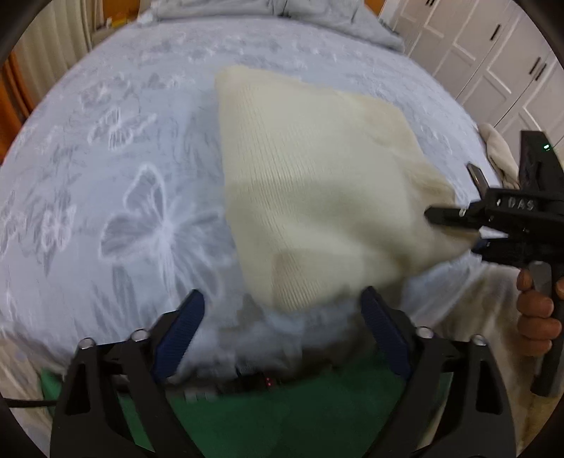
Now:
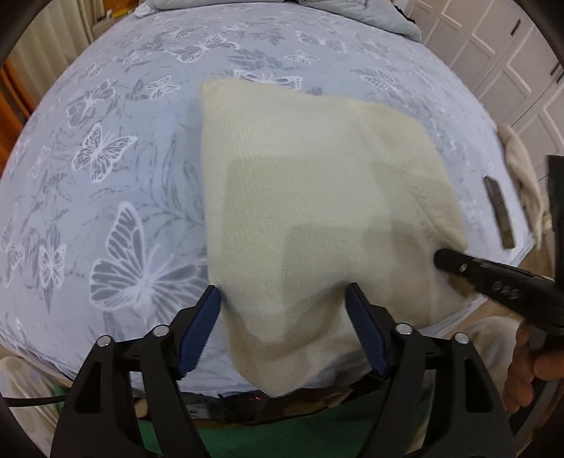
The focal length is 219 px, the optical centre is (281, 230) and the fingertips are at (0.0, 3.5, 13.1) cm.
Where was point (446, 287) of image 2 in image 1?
[441, 235]
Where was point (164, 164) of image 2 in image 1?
[186, 135]
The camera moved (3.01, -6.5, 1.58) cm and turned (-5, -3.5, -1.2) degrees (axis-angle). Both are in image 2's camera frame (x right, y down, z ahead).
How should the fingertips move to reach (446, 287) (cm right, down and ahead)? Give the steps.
In image 1: (441, 235)
Lens distortion: too large to triangulate
Depth ≈ 13.6 cm
Right of the camera ≈ 13.5 cm
Down from the camera ≈ 4.7 cm
Offset = (right, down, depth) − fingertips = (13.5, 4.7, 13.6) − (0.0, 3.5, 13.1) = (13.5, 1.2, 0.5) cm
If I closed now, would that point be between the fingertips? no
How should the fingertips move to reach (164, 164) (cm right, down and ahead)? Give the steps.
In image 1: (186, 135)
Lens distortion: too large to triangulate
Depth ≈ 21.0 cm
Right of the camera ≈ -13.0 cm
Down from the camera ≈ -7.3 cm
Offset = (right, down, depth) − fingertips = (-13.0, -7.3, 21.0) − (0.0, 3.5, 13.1) = (-13.0, -10.8, 7.9) cm
If I closed now, would that point be between the fingertips? no
